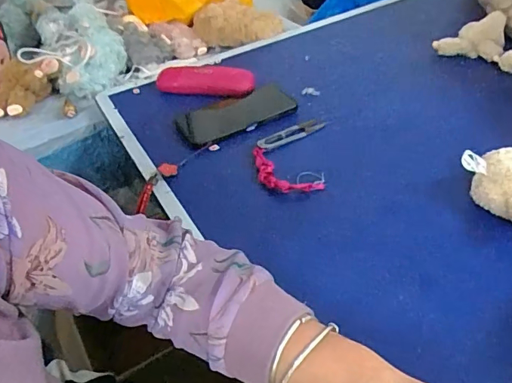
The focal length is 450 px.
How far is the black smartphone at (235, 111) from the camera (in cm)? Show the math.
Edge pixels: (179, 134), (291, 96)
True span parallel to the image plane ≈ 16.7 cm
Span in pixels = √((291 − 179)² + (134 − 96)²) = 118 px
Depth = focal length × true span ÷ span in pixels = 450 × 16.7 ÷ 118 = 63.7 cm
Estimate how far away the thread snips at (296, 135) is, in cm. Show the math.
Edge pixels: (259, 147), (325, 122)
True span parallel to the image plane ≈ 9.5 cm
Span in pixels = √((325 − 259)² + (147 − 122)²) = 71 px
Depth = focal length × true span ÷ span in pixels = 450 × 9.5 ÷ 71 = 60.2 cm
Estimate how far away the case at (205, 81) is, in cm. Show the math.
Edge pixels: (156, 78), (255, 84)
True span parallel to the image plane ≈ 15.0 cm
Span in pixels = √((255 − 156)² + (84 − 78)²) = 99 px
Depth = focal length × true span ÷ span in pixels = 450 × 15.0 ÷ 99 = 68.2 cm
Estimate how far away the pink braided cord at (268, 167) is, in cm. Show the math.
Edge pixels: (252, 151), (323, 189)
True span parallel to the image plane ≈ 9.7 cm
Span in pixels = √((323 − 252)² + (189 − 151)²) = 81 px
Depth = focal length × true span ÷ span in pixels = 450 × 9.7 ÷ 81 = 53.9 cm
